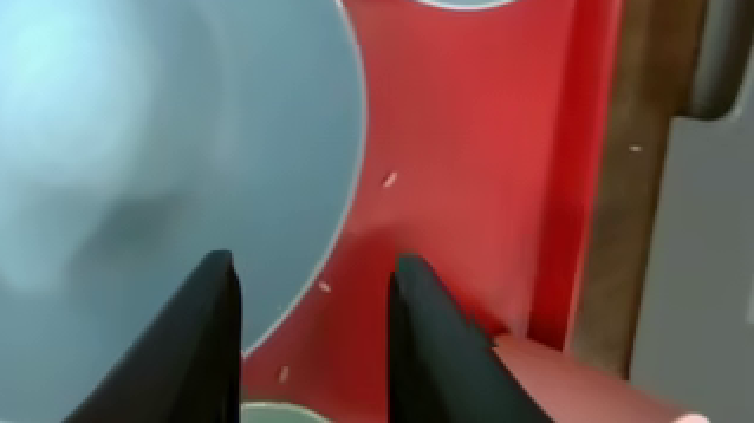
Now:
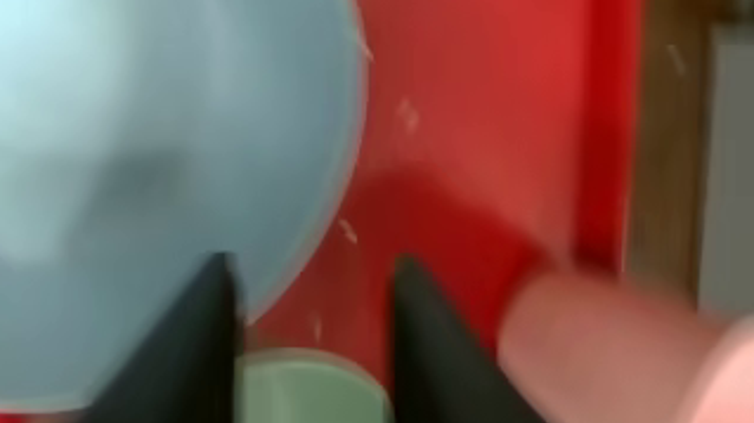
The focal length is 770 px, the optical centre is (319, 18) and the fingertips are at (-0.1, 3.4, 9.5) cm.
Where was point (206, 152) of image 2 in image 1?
[208, 195]
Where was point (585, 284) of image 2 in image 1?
[535, 348]
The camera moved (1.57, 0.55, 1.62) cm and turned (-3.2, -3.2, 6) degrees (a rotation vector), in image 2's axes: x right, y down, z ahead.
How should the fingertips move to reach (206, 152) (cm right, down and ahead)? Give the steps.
In image 1: (208, 195)
Lens distortion: small
With the camera's turn undone = (208, 195) rotated by (3.2, 3.2, -6) degrees = (269, 158)
Parallax in x = 269 - 206 = 63 px
Pixels from centre = 269 - 319 = -50 px
Depth = (focal length × move right - pixels from centre × move ahead) / parallax = (770 × 1.57 - (-50) × 1.62) / 63 = (1208.9 - (-81)) / 63 = 1289.9 / 63 = 20.5 cm
Right of the camera = (x - centre x) × depth / focal length = (206 - 319) × 20.5 / 770 = -3.0 cm
Down from the camera = (y - centre y) × depth / focal length = (152 - 18) × 20.5 / 770 = 3.6 cm
Offset = (right, down, depth) - fingertips = (-3.0, 3.6, 20.5) - (-0.1, 3.4, 9.5) = (-2.9, 0.2, 11.0) cm
If I closed now, would that point be between the fingertips? no
